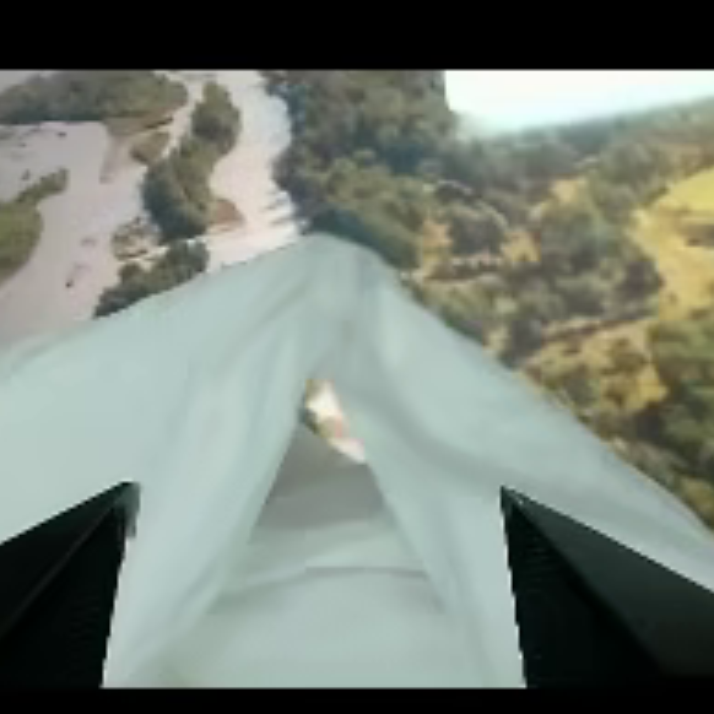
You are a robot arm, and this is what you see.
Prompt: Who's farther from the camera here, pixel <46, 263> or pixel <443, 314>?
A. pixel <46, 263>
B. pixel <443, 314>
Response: A

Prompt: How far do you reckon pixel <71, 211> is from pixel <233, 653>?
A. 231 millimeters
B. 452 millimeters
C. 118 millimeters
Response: A

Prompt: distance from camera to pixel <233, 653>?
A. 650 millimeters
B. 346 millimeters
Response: B

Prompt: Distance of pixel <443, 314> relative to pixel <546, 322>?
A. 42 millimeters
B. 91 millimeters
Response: A

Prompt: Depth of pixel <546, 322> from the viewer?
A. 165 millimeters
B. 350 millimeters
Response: B

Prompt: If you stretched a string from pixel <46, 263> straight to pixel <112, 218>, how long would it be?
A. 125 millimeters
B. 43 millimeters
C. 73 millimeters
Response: B

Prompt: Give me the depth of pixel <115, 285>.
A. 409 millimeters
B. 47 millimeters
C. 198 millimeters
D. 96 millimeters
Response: A

